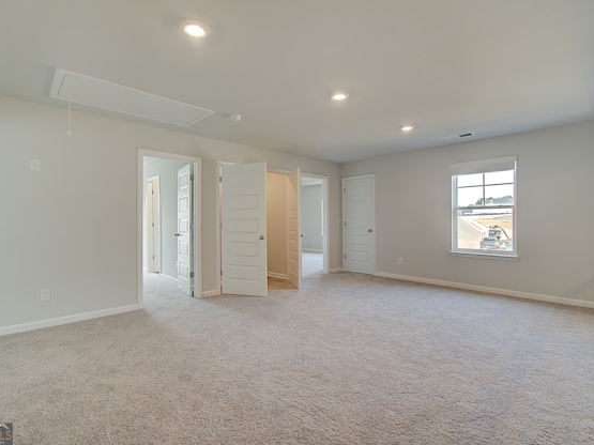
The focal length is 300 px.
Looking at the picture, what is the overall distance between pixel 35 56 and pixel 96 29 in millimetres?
765

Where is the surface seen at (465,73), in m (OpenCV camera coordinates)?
(1.49, -1.33, 2.68)

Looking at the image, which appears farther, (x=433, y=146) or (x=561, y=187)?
(x=433, y=146)

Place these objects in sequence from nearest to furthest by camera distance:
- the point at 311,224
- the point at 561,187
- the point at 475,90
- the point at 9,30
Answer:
the point at 9,30 < the point at 475,90 < the point at 561,187 < the point at 311,224

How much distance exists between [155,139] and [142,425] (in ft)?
11.3

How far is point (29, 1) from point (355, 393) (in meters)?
3.20

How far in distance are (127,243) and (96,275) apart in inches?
20.0

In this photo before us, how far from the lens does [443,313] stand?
12.3ft

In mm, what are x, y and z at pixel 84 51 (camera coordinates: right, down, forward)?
(-1636, -1310, 2234)

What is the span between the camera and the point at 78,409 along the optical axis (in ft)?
6.03

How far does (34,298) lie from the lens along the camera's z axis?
3161 millimetres

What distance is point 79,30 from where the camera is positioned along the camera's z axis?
1.99 meters

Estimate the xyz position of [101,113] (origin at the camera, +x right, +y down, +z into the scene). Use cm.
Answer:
(-234, -130, 348)

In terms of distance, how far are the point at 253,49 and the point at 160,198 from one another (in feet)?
15.8

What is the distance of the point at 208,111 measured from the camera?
3.48 m

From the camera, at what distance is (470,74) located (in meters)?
2.70

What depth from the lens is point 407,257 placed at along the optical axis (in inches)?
232

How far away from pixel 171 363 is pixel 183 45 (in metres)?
2.50

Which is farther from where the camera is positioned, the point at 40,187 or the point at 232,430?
the point at 40,187

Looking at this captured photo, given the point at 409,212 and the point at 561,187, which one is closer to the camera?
the point at 561,187

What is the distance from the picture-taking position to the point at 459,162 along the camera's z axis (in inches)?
204

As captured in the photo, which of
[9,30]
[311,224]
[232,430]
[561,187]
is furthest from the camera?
[311,224]

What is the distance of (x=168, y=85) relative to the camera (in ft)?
9.19
